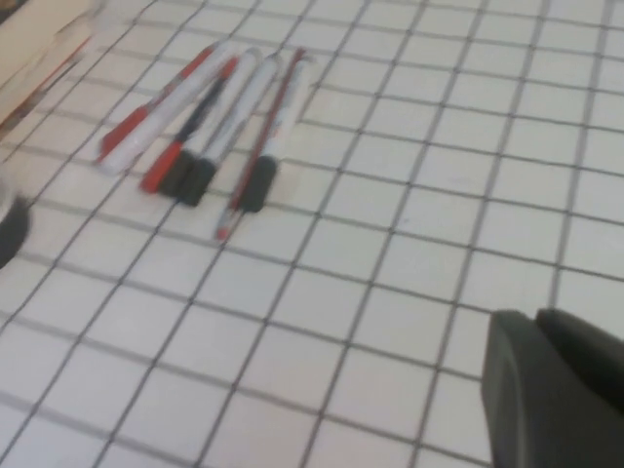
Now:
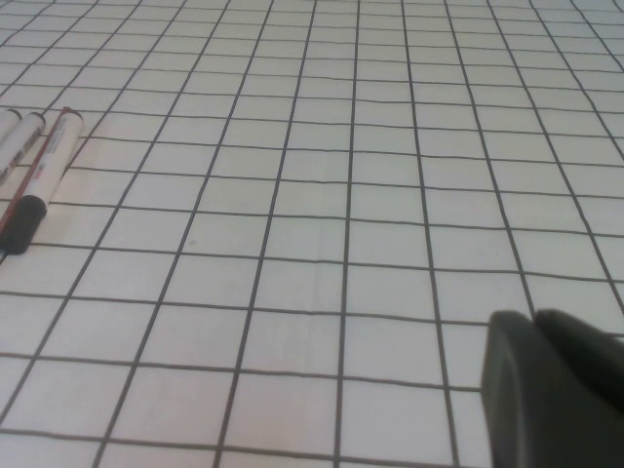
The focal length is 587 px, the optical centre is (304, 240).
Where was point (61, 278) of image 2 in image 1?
[288, 243]
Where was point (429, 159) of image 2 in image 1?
out of view
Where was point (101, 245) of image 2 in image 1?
[324, 212]
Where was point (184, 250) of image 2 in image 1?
[398, 228]
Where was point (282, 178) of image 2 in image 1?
[503, 154]
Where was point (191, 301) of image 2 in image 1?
[400, 287]
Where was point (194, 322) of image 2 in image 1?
[401, 309]
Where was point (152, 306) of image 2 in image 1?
[364, 286]
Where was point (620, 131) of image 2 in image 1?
out of view
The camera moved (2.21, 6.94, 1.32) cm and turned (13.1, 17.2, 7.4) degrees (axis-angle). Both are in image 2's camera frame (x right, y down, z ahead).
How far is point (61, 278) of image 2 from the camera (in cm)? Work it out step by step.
In image 1: (288, 243)
Lens distortion: small
With the camera's turn undone = (288, 243) rotated by (-13.1, -17.2, -7.4) degrees = (111, 399)
Shift in y = 399 − 278 = 121 px
Pixels from centre = 399 − 240 = 159 px
Depth = (focal length × move down − pixels from centre × move ahead) ÷ shift = (587 × 6.94 − 159 × 1.32) ÷ 121 = (4073.78 − 209.88) ÷ 121 = 3863.9 ÷ 121 = 31.9 cm
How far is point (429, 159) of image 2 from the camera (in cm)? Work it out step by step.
In image 1: out of view, so can't triangulate
Depth ≈ 41.7 cm
